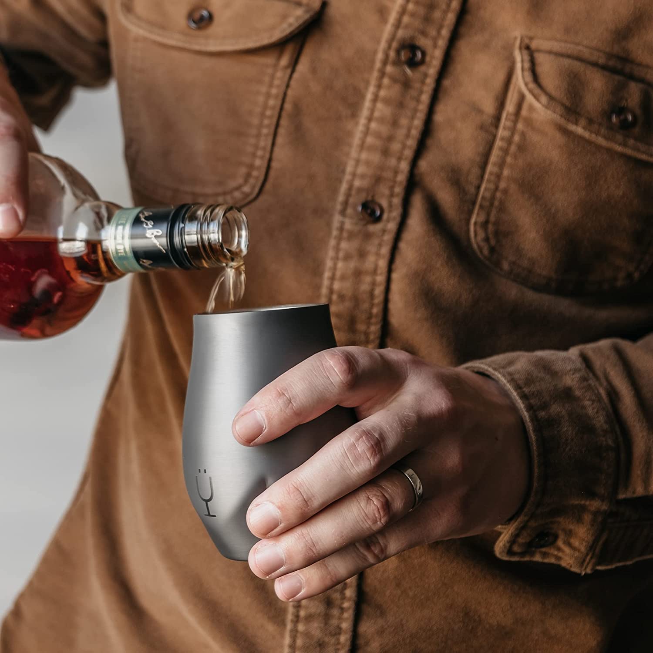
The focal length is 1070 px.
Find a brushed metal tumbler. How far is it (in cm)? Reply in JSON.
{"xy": [226, 392], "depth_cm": 47.5}
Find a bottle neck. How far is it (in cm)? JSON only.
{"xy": [177, 237], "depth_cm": 49.7}
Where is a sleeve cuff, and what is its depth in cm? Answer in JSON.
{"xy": [558, 459], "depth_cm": 55.5}
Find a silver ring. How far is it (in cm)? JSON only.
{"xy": [412, 482], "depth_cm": 48.7}
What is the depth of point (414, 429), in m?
0.48
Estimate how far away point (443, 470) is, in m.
0.50
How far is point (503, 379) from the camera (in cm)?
55.9
